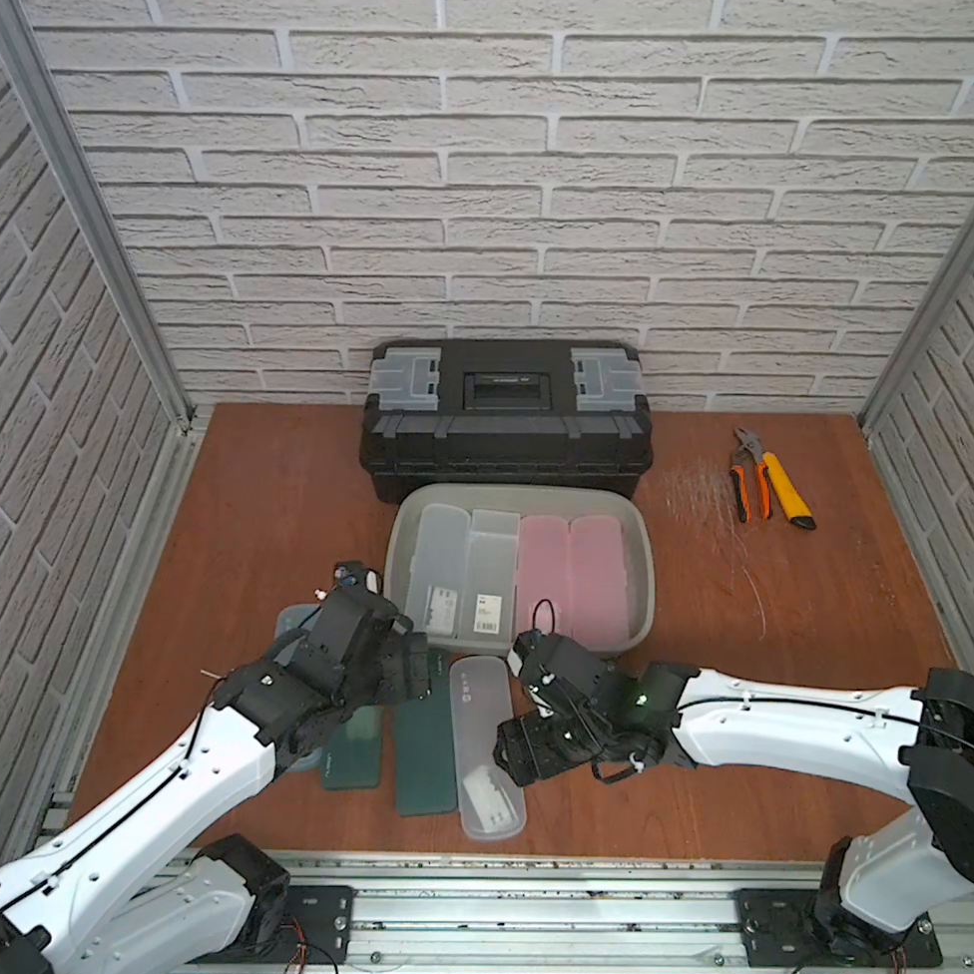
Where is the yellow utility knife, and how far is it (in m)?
(798, 514), 1.090 m
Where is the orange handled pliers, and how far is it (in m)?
(751, 448), 1.182 m
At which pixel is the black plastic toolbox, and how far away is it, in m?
(450, 412), 0.987 m
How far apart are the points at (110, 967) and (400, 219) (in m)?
0.875
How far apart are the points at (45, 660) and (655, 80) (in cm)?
102.8
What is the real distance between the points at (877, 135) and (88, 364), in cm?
107.7
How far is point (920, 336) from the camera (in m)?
1.104
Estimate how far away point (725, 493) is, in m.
1.133
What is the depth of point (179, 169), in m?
0.941
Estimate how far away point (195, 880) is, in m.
0.619
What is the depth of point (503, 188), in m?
0.963
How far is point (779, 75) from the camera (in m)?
0.851
